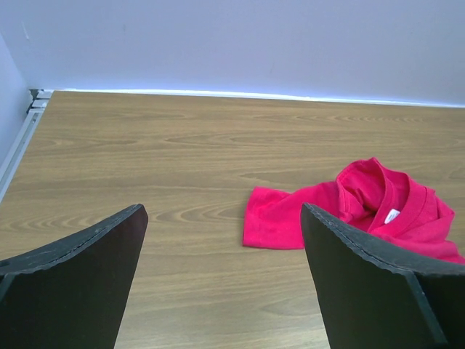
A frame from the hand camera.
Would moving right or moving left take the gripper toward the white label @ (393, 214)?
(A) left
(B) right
B
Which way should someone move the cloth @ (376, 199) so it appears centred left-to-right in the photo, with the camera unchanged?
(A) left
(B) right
A
